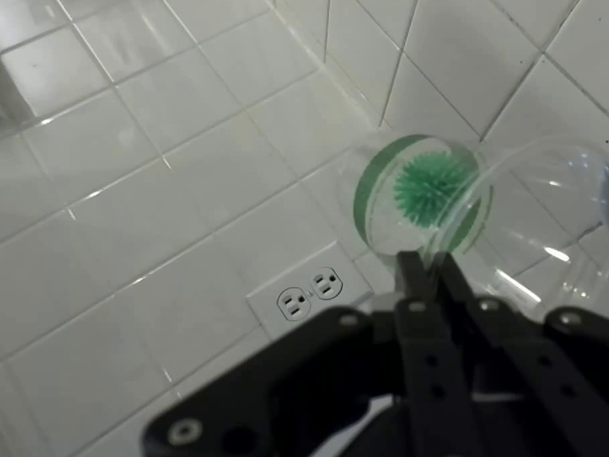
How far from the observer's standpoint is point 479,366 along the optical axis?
0.381 feet

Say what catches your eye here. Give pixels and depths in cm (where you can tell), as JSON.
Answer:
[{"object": "clear plastic cup", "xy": [516, 286]}, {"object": "green spiky ball", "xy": [429, 190], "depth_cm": 18.8}]

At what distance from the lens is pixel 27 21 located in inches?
25.43

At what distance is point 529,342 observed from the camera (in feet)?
0.330

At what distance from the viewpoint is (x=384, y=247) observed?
19.4 cm

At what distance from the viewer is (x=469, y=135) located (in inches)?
17.21

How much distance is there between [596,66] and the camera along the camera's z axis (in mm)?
285

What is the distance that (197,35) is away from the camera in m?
0.640

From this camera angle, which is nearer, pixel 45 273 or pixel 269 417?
pixel 269 417

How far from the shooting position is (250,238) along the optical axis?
0.537 meters

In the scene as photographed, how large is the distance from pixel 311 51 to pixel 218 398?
1.945ft

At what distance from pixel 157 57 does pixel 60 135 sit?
0.149 metres

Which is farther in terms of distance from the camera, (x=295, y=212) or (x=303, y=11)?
(x=303, y=11)

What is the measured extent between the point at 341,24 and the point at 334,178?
166mm

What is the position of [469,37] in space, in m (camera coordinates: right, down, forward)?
(0.126, -0.146, 0.366)

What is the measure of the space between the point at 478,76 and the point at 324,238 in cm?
23.4

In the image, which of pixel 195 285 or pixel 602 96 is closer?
pixel 602 96

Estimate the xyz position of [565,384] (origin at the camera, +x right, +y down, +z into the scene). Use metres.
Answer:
(0.048, 0.029, 0.087)
